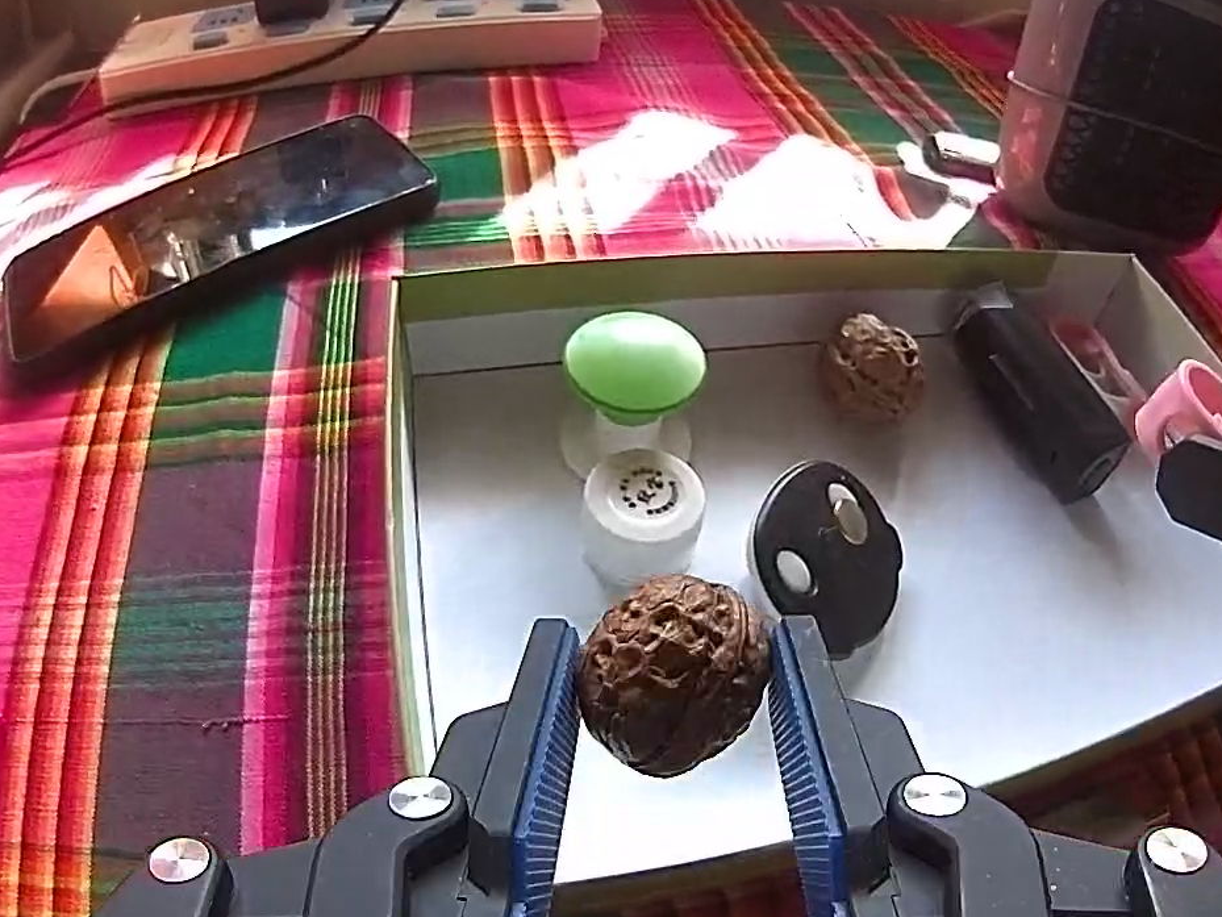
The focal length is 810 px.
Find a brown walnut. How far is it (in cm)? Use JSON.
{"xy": [668, 690], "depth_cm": 10.5}
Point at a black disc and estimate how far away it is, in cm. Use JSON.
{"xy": [826, 555], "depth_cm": 16.7}
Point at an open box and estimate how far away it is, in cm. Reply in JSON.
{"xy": [1014, 661], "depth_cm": 17.8}
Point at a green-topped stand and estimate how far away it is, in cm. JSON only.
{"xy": [635, 358], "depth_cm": 18.5}
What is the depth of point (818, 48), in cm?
42.1
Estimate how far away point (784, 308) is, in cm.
22.7
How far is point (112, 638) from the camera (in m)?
0.154
